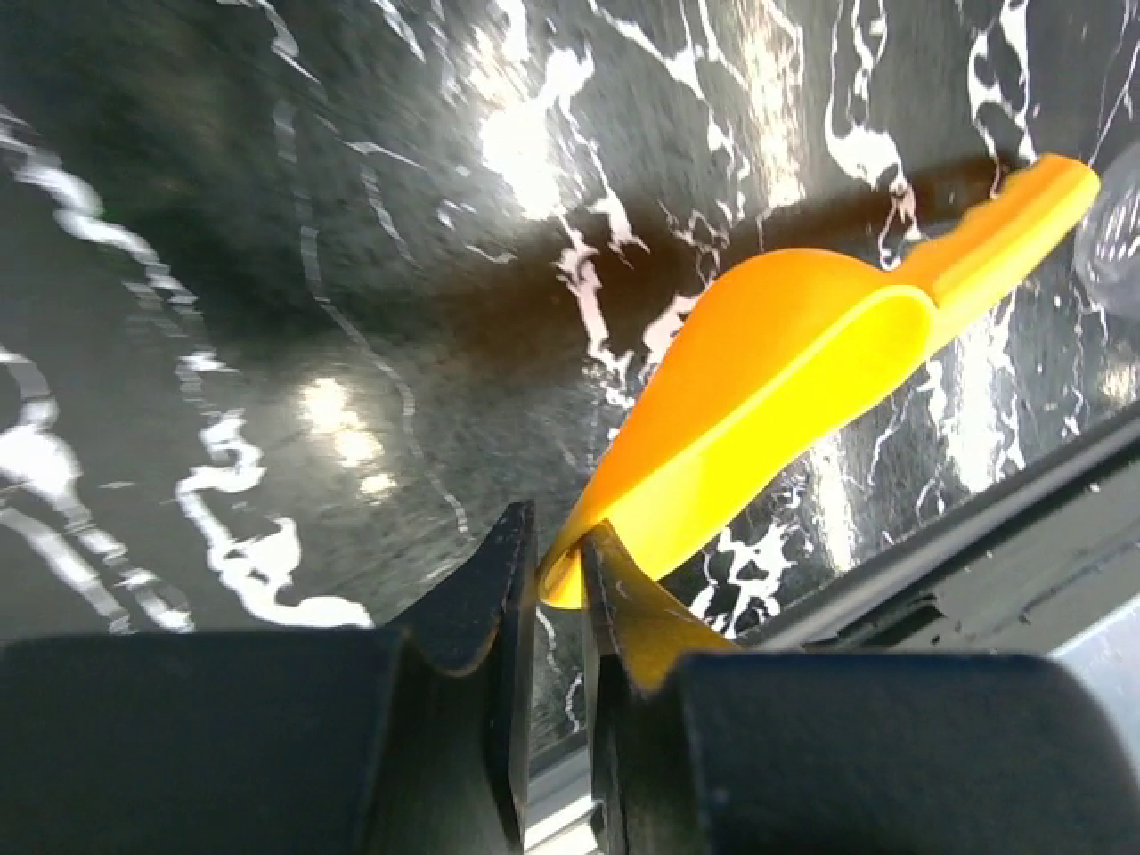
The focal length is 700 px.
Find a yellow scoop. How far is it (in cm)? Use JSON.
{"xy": [802, 337], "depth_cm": 14.8}
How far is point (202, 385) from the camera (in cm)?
17.2
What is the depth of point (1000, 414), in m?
0.299
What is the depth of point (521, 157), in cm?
17.7
